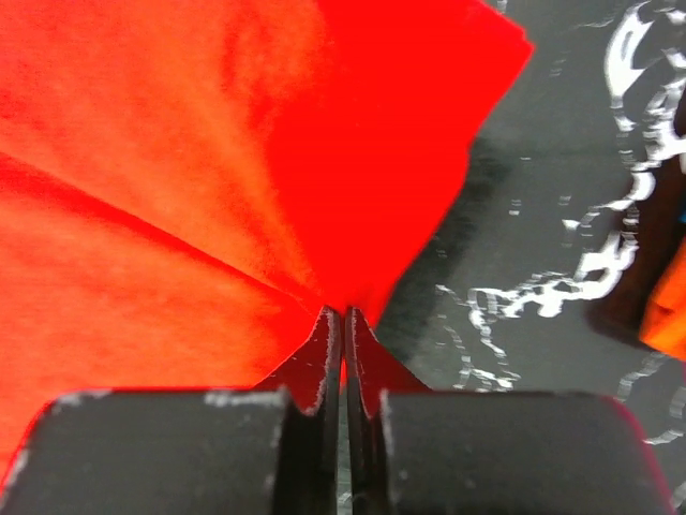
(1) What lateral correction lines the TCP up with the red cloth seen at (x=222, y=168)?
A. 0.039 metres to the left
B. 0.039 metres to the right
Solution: A.
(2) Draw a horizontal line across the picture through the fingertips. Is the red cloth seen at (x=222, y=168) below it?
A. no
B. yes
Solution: A.
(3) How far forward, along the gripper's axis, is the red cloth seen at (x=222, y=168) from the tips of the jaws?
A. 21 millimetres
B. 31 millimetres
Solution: B.
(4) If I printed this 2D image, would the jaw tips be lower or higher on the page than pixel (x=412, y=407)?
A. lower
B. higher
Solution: B.
